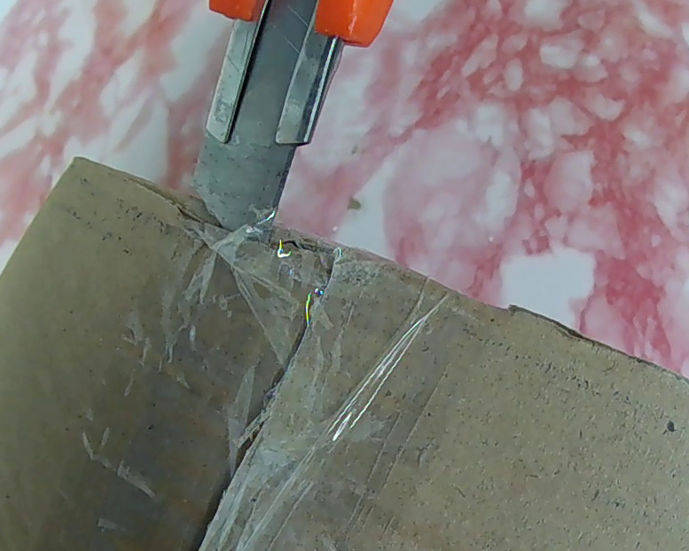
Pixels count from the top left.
Q1. Tell me which of the point at (215,317) and the point at (501,192) is more distant from the lens.
A1. point at (501,192)

Q2. Camera-to-point at (48,116) range in centimetres? Roughly is fine. Leave out the unit.
A2. 38

Q3. Next: the point at (51,161) or the point at (341,132), which is closer to the camera?
A3. point at (341,132)

Q4. What is the distance between the camera and the point at (0,443) in centimetres? Roughly is fine. Leave out the unit.
A4. 10

